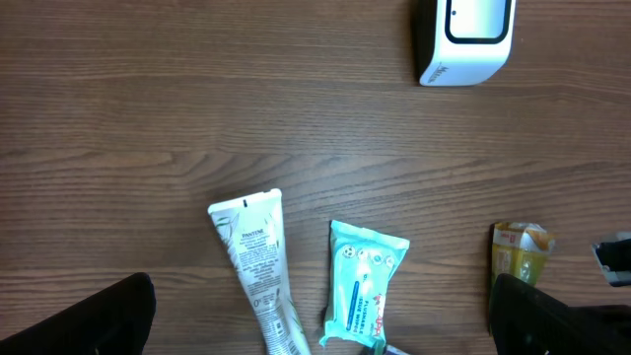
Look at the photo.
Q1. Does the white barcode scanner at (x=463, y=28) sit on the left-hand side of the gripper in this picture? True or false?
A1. false

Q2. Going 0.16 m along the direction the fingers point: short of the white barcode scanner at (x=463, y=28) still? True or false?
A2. true

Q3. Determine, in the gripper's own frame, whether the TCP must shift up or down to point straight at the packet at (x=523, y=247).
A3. It's down.

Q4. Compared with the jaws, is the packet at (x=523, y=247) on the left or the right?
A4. Right.

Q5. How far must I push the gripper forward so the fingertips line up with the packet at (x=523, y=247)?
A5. Around 19.7 cm forward.

